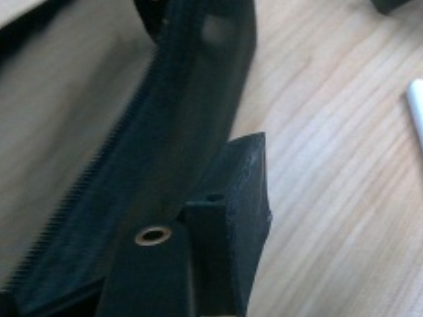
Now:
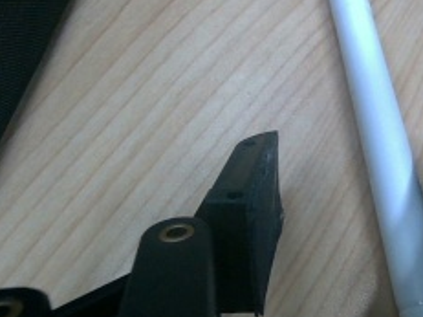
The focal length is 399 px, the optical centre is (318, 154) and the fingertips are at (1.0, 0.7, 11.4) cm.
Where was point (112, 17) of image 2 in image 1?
[262, 115]
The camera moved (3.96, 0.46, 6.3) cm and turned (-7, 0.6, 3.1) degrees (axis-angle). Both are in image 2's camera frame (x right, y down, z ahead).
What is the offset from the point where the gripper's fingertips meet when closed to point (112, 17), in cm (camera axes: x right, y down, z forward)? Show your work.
Match in image 1: (262, 115)
Lens distortion: small
Corrected for the turn = (262, 115) rotated by (7, -0.6, -3.1) degrees = (253, 68)
Shift in x = 253 − 112 = 141 px
Pixels from centre = 253 − 318 = -65 px
Depth = (focal length × move right − pixels from centre × move ahead) / shift = (399 × 3.96 − (-65) × 6.3) / 141 = (1580.04 − (-409.5)) / 141 = 1989.54 / 141 = 14.1 cm
Right of the camera = (x − centre x) × depth / focal length = (112 − 318) × 14.1 / 399 = -7.3 cm
Down from the camera = (y − centre y) × depth / focal length = (17 − 154) × 14.1 / 399 = -4.8 cm
From the fingertips = (right, down, depth) − fingertips = (-7.3, -4.8, 14.1) − (1.0, 0.7, 11.4) = (-8.3, -5.5, 2.7) cm
Between the fingers? no
